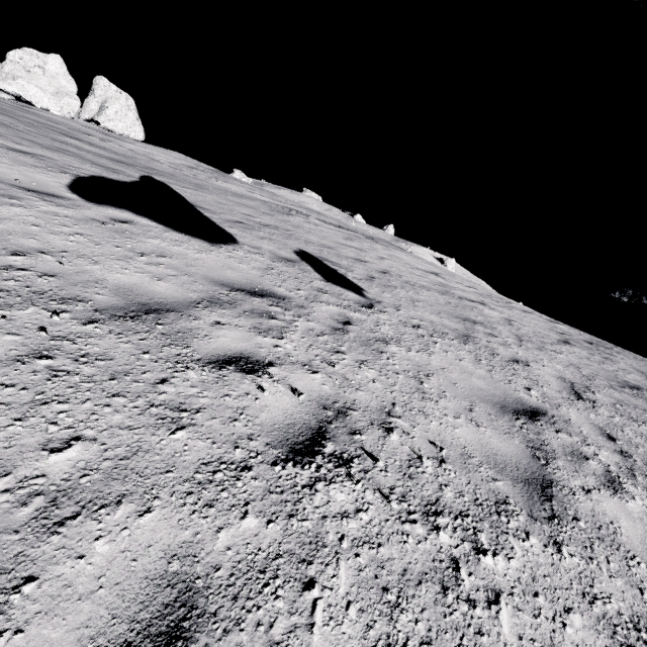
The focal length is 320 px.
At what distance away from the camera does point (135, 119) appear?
149ft

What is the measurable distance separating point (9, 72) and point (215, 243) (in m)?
43.4

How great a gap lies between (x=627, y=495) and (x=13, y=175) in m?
9.74

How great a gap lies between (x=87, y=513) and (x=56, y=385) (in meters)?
0.97

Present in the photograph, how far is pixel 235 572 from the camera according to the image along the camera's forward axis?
1531 millimetres

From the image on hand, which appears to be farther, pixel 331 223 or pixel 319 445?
pixel 331 223

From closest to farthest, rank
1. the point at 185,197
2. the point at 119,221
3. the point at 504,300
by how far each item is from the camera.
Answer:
1. the point at 119,221
2. the point at 185,197
3. the point at 504,300

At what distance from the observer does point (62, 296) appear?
2977mm

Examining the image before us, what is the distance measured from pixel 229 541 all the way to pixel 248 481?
0.36 meters

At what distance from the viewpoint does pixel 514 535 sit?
2.35 meters

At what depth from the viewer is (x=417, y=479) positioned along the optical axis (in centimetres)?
251

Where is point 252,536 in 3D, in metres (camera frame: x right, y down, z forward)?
(-0.38, 1.12, 1.71)

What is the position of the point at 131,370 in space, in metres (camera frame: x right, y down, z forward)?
(-1.46, 0.36, 2.46)

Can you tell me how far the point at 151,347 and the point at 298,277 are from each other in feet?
12.5

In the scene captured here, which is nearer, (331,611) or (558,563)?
(331,611)

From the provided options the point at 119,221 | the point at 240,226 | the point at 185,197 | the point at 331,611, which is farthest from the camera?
the point at 185,197

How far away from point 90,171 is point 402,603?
10.2 meters

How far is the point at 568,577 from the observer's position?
2189 mm

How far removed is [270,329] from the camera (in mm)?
3914

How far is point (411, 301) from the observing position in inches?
312

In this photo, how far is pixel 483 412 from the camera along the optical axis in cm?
393

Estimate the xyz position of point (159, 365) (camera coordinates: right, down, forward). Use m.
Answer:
(-1.33, 0.34, 2.62)

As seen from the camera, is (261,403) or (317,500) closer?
(317,500)
